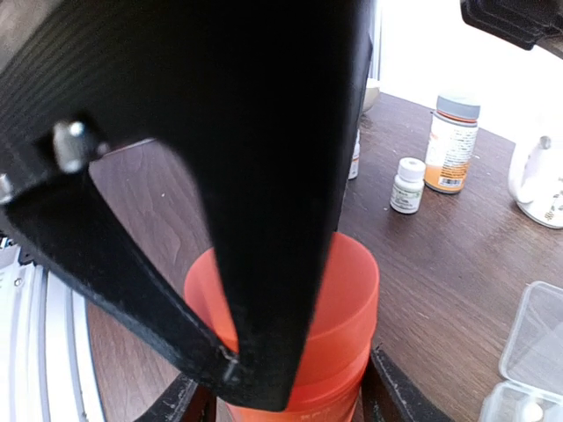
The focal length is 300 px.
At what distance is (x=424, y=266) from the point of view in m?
0.23

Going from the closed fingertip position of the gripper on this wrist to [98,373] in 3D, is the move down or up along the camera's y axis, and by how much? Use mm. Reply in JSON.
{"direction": "down", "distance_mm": 54}

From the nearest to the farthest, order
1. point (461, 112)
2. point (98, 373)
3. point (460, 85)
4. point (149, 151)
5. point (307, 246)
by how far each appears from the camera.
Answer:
1. point (307, 246)
2. point (98, 373)
3. point (461, 112)
4. point (149, 151)
5. point (460, 85)

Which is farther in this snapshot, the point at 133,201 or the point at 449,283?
the point at 133,201

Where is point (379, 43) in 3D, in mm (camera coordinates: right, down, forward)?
(254, -448, 697)

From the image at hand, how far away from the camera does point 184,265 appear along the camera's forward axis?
233 mm

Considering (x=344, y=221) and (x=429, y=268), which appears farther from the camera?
(x=344, y=221)

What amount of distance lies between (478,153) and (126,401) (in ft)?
1.75

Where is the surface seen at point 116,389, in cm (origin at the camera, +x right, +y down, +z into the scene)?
(-10.5, 11.2, 14.2)

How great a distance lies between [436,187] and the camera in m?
0.31

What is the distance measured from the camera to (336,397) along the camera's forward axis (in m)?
0.07

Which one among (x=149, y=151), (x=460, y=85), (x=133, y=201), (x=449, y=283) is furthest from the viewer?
(x=460, y=85)

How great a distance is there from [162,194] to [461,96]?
1.172 ft

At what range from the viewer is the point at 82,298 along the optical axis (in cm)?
19.9

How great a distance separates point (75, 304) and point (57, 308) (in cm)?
1.9

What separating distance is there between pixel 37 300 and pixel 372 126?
0.53m

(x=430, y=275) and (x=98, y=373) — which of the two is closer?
(x=98, y=373)

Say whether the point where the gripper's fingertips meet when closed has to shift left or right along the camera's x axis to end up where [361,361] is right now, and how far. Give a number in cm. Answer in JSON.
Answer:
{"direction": "right", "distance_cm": 1.8}

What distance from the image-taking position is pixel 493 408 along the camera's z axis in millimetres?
117

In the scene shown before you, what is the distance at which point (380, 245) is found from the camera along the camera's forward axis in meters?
0.25

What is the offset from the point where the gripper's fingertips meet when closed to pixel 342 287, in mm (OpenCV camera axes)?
(11, -36, -26)

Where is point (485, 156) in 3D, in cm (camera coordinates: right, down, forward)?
(32.0, -8.5, 40.1)

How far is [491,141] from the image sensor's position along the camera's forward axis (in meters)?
0.46

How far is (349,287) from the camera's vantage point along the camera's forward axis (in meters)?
0.07

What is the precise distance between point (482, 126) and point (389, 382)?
0.67 metres

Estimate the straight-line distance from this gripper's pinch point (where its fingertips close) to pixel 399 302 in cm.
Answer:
13.3

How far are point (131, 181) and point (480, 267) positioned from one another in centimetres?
40.7
